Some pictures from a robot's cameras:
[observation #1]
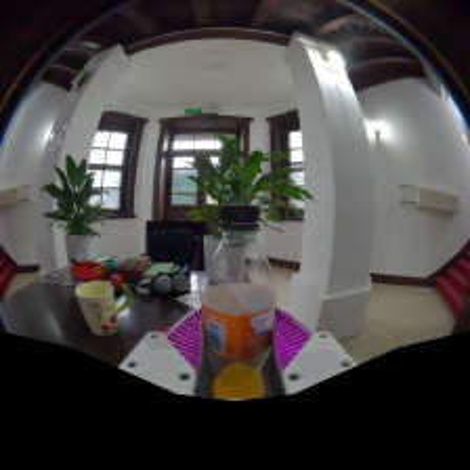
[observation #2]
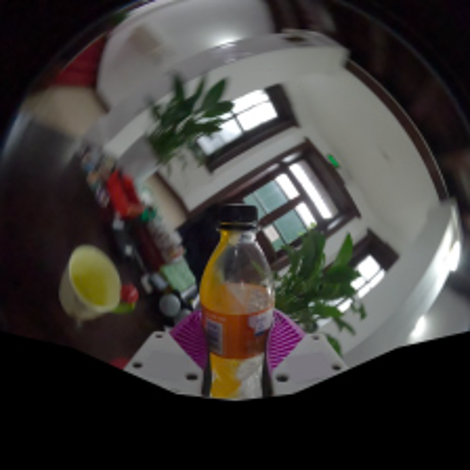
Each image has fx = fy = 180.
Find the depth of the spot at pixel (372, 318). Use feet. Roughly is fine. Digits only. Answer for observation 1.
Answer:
4
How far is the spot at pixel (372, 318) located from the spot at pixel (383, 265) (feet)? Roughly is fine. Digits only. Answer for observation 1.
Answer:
4
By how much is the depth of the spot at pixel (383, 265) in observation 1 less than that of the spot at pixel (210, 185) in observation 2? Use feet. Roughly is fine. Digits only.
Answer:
5
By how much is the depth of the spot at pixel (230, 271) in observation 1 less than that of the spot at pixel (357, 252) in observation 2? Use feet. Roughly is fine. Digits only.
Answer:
9
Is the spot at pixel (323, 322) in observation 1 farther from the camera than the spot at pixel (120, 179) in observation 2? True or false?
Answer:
True.
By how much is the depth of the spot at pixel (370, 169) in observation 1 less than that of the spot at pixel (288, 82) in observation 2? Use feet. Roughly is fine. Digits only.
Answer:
5
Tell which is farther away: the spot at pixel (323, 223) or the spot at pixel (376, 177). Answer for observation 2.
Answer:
spot at pixel (323, 223)
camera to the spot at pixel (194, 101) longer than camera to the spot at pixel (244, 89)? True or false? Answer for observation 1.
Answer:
True.
